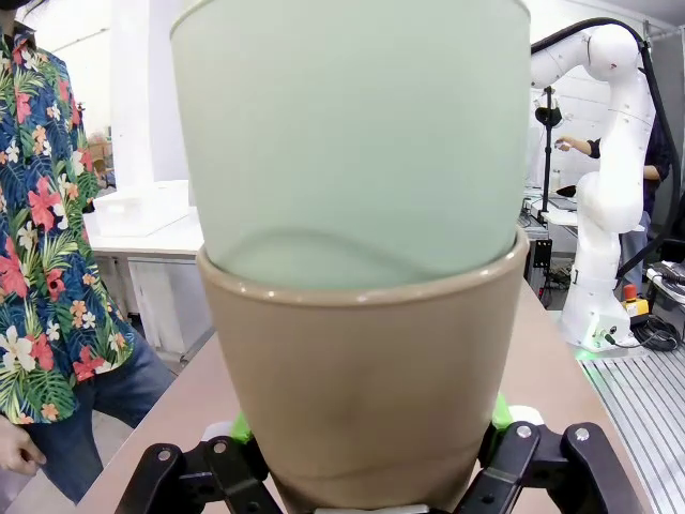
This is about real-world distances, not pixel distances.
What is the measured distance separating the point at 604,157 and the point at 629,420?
0.533 m

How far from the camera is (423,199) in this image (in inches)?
2.42

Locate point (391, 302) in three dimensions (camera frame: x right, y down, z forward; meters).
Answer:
(0.008, 0.006, 0.063)

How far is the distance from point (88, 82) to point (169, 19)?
1368mm

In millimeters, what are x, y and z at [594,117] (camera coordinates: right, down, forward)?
(2523, -1500, 3145)

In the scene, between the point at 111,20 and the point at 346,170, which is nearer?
the point at 346,170

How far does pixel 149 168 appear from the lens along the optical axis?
169.4 cm

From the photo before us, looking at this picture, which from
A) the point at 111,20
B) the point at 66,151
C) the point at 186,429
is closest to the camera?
the point at 186,429

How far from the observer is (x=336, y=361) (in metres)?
0.069

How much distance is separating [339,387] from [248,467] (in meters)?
0.040

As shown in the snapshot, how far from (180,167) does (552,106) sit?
6.992 feet

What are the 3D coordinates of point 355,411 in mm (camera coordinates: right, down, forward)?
(2, 29, 73)

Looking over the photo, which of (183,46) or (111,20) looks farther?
(111,20)

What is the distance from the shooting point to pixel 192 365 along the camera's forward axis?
54.6cm

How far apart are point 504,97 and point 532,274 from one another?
2.190m

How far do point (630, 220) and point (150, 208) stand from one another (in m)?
1.455

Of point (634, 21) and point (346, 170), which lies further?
point (634, 21)

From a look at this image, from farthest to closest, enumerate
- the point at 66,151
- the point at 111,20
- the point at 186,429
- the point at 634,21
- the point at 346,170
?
1. the point at 634,21
2. the point at 111,20
3. the point at 66,151
4. the point at 186,429
5. the point at 346,170

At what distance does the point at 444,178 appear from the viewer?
0.199 ft

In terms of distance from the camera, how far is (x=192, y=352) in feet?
7.342

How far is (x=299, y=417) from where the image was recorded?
0.077 m

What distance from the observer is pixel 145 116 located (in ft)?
5.254

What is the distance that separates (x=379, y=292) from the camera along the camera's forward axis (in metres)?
0.064
